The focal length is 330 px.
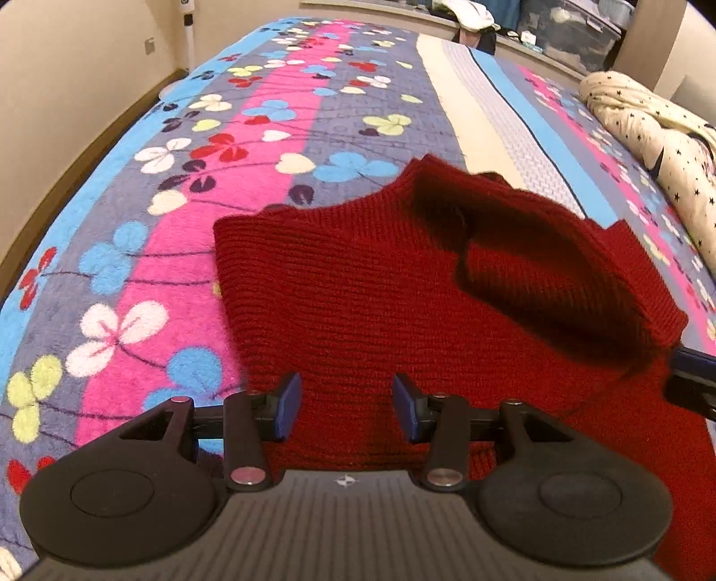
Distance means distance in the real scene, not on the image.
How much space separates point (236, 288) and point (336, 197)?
0.490 feet

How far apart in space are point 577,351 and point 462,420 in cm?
17.9

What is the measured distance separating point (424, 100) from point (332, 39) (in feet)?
1.470

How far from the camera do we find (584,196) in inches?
16.05

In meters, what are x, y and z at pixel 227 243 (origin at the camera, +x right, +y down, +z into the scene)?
(-0.081, -0.037, 0.210)

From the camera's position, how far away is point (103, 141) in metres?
1.030

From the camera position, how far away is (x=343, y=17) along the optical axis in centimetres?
126.1

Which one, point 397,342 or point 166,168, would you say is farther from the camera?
point 166,168

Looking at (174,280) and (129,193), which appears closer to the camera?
(174,280)

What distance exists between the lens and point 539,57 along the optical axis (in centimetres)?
126.1

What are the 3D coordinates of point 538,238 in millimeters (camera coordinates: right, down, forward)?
(135, -43, 207)

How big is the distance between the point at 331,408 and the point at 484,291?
5.35 inches

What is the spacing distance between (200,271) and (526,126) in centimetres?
64.1

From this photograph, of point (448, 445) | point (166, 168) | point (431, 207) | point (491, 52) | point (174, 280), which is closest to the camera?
point (448, 445)

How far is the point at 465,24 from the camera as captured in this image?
46.55 inches

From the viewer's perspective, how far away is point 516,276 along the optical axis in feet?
0.698

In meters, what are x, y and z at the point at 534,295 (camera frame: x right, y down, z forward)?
(0.129, -0.003, 0.207)

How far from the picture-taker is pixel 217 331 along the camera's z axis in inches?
8.08

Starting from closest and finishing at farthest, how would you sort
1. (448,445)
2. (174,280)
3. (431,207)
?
1. (448,445)
2. (174,280)
3. (431,207)

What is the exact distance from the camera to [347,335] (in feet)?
0.647

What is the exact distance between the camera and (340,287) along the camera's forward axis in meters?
0.215

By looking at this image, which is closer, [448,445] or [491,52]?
[448,445]

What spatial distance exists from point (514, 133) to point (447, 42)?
80.9 centimetres
